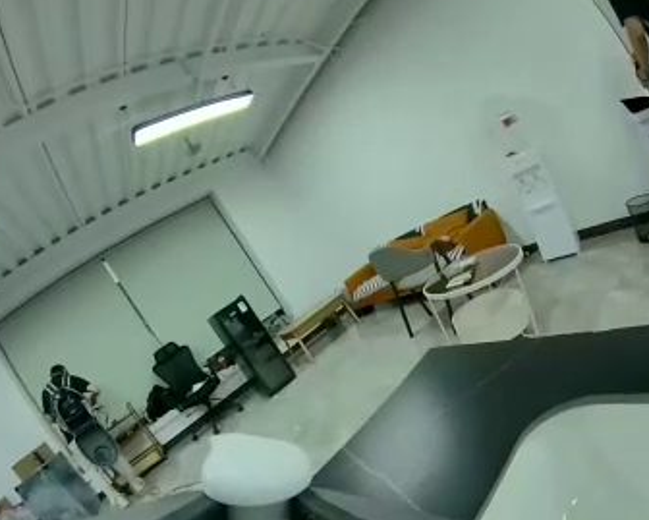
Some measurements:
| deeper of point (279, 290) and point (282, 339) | Point (279, 290) |
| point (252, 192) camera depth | 4.4m |
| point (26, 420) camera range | 1.9m |
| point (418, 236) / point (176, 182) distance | 3.2m |
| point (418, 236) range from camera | 3.4m |
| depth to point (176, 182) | 3.8m |
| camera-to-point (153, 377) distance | 3.0m |
